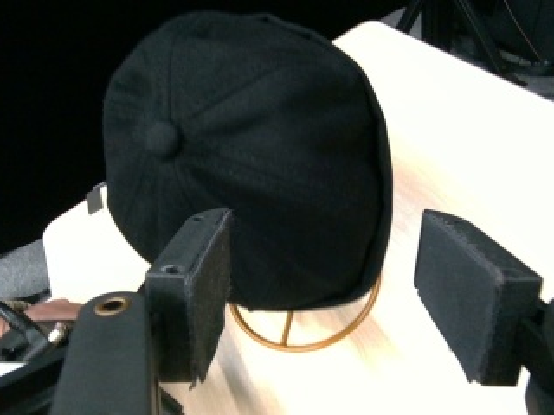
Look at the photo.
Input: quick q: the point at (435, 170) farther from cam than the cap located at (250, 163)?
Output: Yep
